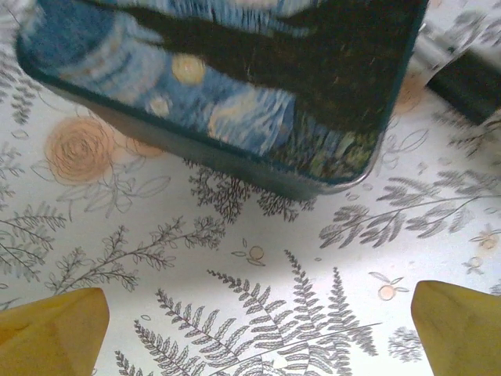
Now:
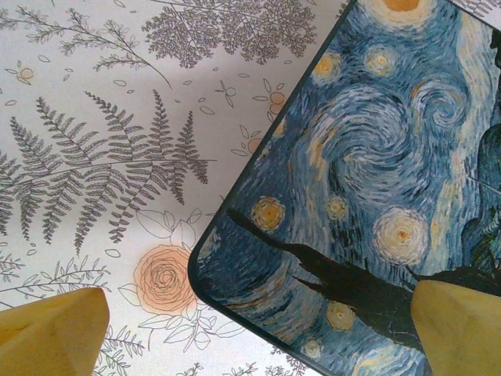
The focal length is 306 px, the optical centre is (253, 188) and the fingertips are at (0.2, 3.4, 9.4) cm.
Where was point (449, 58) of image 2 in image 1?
out of view
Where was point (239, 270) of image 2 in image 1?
[68, 39]
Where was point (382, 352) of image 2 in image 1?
[242, 99]
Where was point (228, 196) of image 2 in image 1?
out of view
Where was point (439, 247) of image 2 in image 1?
out of view
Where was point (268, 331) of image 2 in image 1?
[108, 95]
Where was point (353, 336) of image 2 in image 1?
[206, 88]
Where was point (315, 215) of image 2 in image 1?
out of view
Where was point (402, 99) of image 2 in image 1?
out of view
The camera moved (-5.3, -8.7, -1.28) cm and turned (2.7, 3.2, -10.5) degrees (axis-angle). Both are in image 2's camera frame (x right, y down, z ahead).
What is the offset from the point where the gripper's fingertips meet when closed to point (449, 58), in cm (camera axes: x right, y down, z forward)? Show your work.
Match in image 1: out of view, so can't triangulate
Depth by eye ~ 13.7 cm
Right of the camera = (x - centre x) * depth / focal length = (449 - 253) * 13.7 / 306 = 8.8 cm
Down from the camera = (y - centre y) * depth / focal length = (58 - 188) * 13.7 / 306 = -5.8 cm
From the fingertips = (right, down, depth) - fingertips = (8.8, -5.8, 13.7) - (0.2, 3.4, 9.4) = (8.6, -9.2, 4.3) cm
Would the fingertips close on that exact spot? no
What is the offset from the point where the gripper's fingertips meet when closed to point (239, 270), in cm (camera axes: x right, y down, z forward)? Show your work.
Match in image 1: (68, 39)
Lens distortion: small
With the camera's turn undone = (68, 39) rotated by (-2.7, -3.2, 10.5) degrees = (79, 19)
Parallax in y = 19 - 270 = -251 px
Pixels from centre = 19 - 188 = -169 px
Depth = (focal length * move down - pixels from centre * move ahead) / parallax = (306 * (-8.7) - (-169) * (-1.28)) / (-251) = (-2662.2 - 216.32) / (-251) = -2878.52 / (-251) = 11.5 cm
Right of the camera = (x - centre x) * depth / focal length = (239 - 253) * 11.5 / 306 = -0.5 cm
Down from the camera = (y - centre y) * depth / focal length = (270 - 188) * 11.5 / 306 = 3.1 cm
From the fingertips = (right, down, depth) - fingertips = (-0.5, 3.1, 11.5) - (0.2, 3.4, 9.4) = (-0.7, -0.3, 2.1) cm
Would the fingertips close on that exact spot? no
